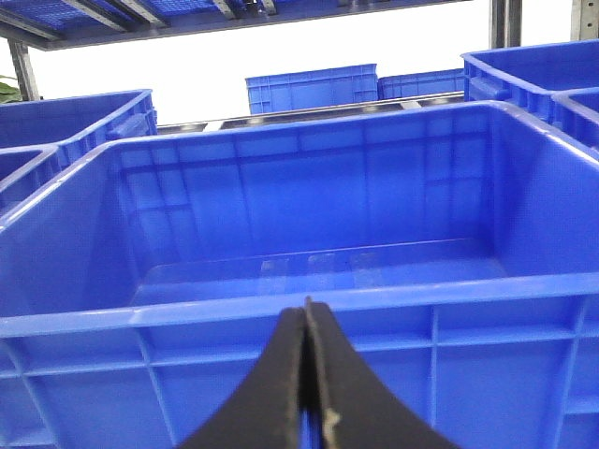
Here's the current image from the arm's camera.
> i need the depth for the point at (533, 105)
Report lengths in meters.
0.503
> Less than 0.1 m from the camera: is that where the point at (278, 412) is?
Yes
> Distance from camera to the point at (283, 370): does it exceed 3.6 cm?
Yes
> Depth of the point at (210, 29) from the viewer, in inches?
76.7
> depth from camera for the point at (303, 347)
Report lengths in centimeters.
9.3
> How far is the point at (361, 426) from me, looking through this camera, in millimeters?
66
